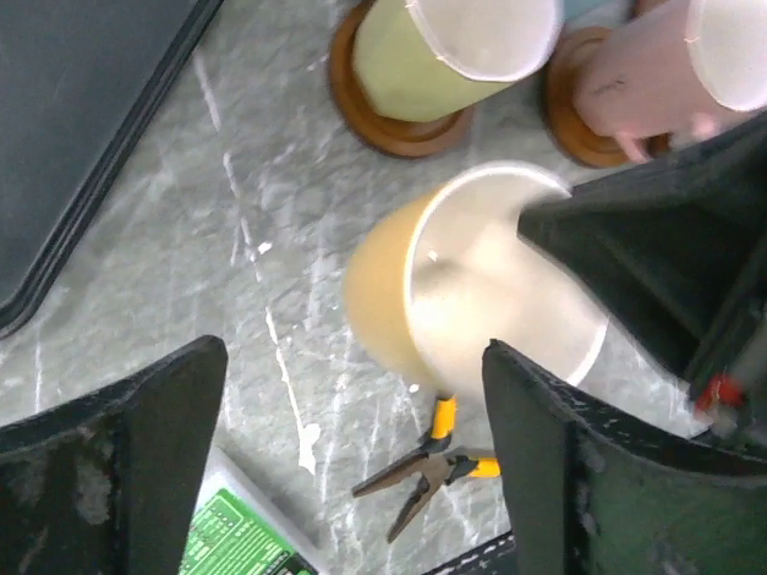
gripper lateral delta to the pink cup at pixel <690, 67> (m) = right by 0.185
TCP lateral offset to the coaster at pixel <406, 140> (m) = right by 0.026
the pink cup at pixel <690, 67> offset from the fingertips along pointing direction (m) = 0.206
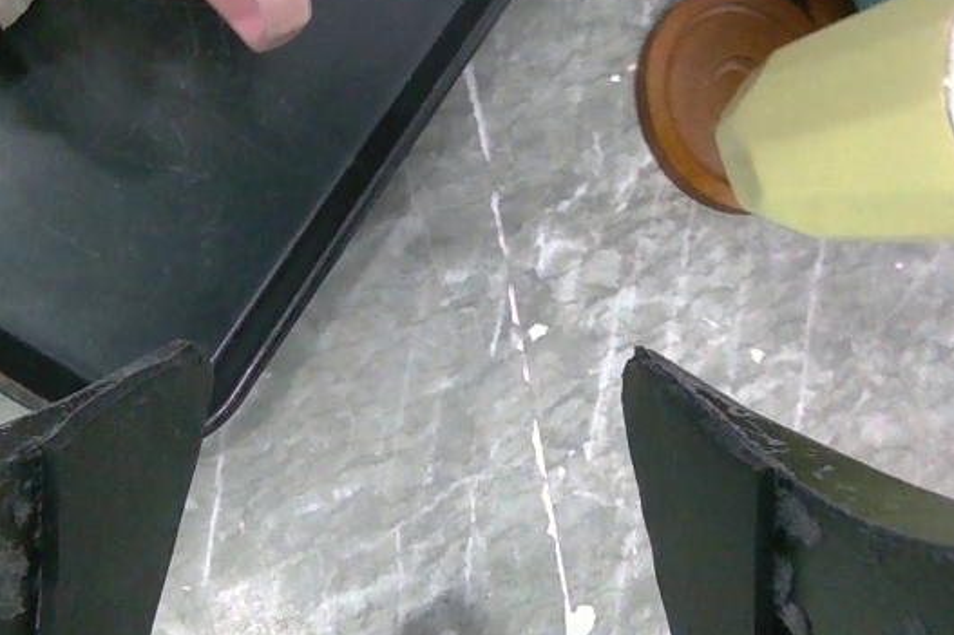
gripper lateral delta to the yellow-green cup at pixel <902, 131> (m) = right by 0.134
TCP lateral offset to the black tray at pixel <76, 199> (m) = left by 0.132
the black tray at pixel <76, 199> offset from the fingertips along pointing direction (m) = 0.120
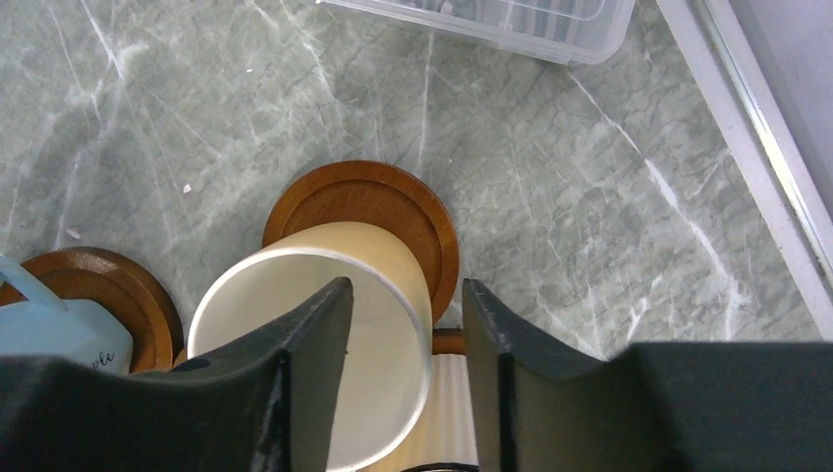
gripper lateral delta to the coaster at pixel <84, 272> (m) = left by 0.191
TCP lateral offset to the light blue cup at pixel <68, 328> (m) = left by 0.171
the light blue cup at pixel <68, 328> offset from the fingertips along pointing direction (m) = 0.016
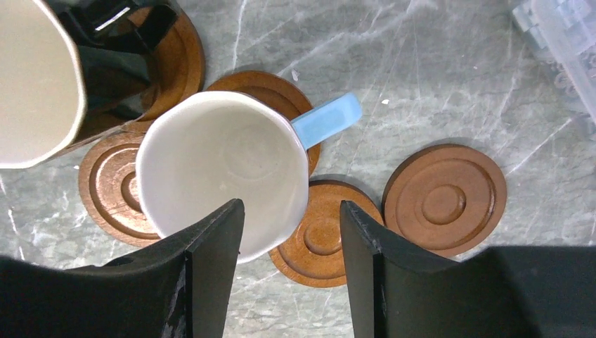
gripper lateral delta to the light blue cup at pixel <222, 151> (m) = left by 0.055
the light blue cup at pixel <222, 151> offset from the fingertips along pointing direction (m) = 0.074
